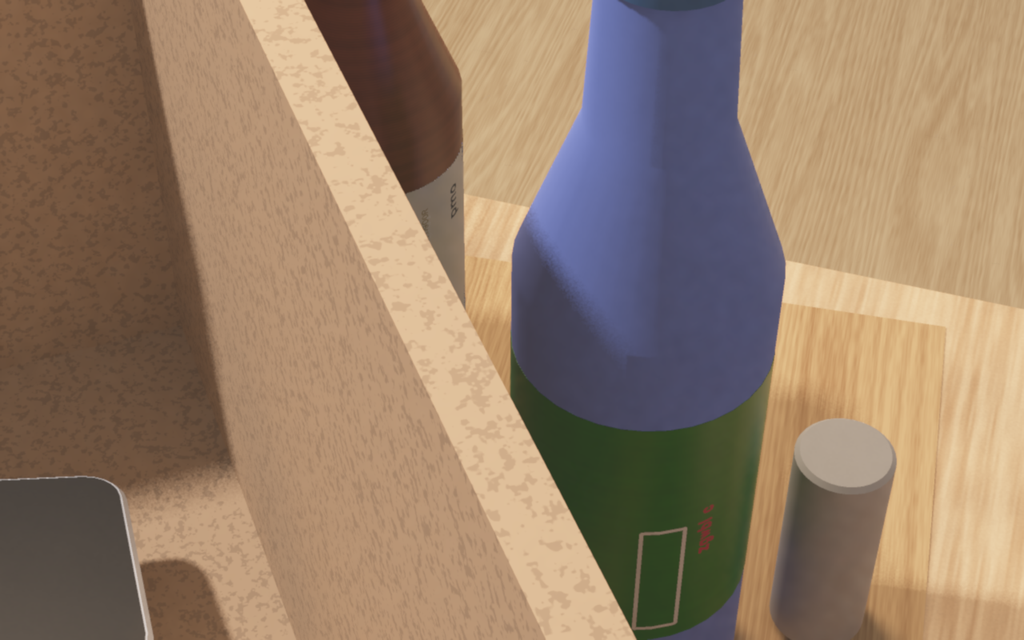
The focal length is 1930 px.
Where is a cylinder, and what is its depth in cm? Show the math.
Position in the image: (831, 530)
Endpoints: (782, 523), (880, 539)
Size in the image = sqrt((880 - 782)**2 + (539 - 523)**2) = 99 px
True size ~ 2.5 cm
Distance from the camera = focal length * true size / size in the image = 1930 * 2.5 / 99 = 48.7 cm
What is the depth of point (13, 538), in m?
0.48
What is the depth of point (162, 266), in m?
0.58
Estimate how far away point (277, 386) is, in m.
0.43
